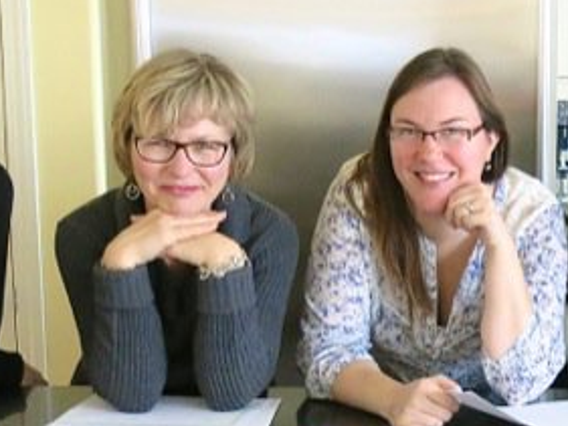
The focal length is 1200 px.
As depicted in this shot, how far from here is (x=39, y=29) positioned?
3239mm

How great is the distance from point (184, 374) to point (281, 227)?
0.27 meters

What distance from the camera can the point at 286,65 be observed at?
318 cm

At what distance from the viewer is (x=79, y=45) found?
3.23 metres

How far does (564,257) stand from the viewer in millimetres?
1863

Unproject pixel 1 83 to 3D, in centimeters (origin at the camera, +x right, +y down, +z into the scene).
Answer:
(-71, -33, 326)

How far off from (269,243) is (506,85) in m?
1.45

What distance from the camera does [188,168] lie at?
70.7 inches

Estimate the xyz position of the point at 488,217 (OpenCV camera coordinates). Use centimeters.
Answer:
(30, 0, 174)

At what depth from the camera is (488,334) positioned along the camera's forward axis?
1735 mm

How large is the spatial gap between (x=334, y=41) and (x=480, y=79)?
1340mm

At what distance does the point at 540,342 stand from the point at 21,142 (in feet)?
6.13

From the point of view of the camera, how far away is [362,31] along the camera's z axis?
3.14 m

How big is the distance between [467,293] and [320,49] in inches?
55.6

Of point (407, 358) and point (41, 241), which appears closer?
point (407, 358)

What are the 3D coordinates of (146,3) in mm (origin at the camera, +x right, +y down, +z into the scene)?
(-341, -534, 3198)

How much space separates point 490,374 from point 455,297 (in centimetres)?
18

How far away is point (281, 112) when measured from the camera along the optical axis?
10.5ft

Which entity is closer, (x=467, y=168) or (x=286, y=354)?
(x=467, y=168)

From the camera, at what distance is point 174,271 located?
188 cm
